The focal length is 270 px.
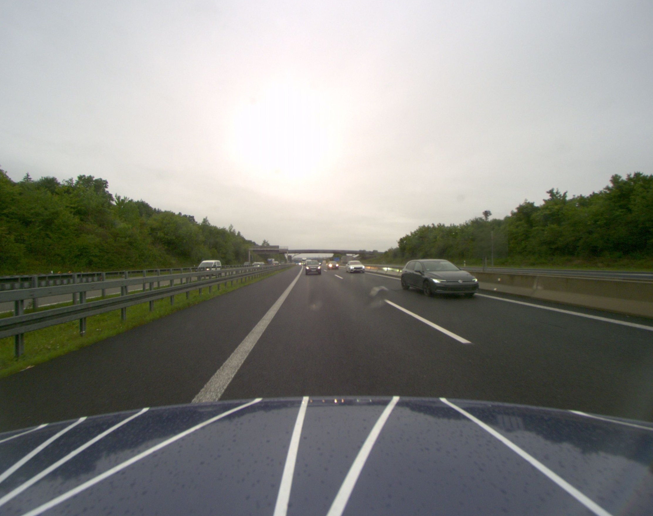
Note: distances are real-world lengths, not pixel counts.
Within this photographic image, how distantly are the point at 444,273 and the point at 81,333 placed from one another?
486 inches

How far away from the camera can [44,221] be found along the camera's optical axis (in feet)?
107

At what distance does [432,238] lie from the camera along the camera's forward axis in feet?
243

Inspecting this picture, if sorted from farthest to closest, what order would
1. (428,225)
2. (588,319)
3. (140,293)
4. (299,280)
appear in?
(428,225), (299,280), (140,293), (588,319)

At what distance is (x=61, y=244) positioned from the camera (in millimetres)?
32374

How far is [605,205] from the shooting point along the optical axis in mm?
41134

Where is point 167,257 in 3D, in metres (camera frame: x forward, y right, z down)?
(49.56, -31.17, 0.00)

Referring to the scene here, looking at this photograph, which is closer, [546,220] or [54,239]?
[54,239]

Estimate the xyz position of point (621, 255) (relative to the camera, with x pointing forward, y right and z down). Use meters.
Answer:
(31.28, 31.40, -0.20)

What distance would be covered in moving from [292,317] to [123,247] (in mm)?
44679

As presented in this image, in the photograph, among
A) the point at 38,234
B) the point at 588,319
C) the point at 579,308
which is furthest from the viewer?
the point at 38,234

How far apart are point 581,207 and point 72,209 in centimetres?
7008

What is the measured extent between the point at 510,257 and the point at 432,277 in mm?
41333

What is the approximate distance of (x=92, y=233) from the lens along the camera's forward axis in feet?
116

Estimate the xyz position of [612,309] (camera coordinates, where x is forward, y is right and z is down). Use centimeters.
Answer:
(726, 711, 131)

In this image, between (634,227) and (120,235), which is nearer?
(634,227)

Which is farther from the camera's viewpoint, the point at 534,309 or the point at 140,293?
the point at 140,293

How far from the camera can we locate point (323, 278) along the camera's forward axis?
2390 cm

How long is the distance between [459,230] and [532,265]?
24.6 metres

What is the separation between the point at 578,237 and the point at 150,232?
66.8 metres

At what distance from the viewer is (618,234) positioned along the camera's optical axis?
3166 cm

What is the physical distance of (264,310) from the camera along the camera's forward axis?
908 cm

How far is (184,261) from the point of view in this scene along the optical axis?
182 ft
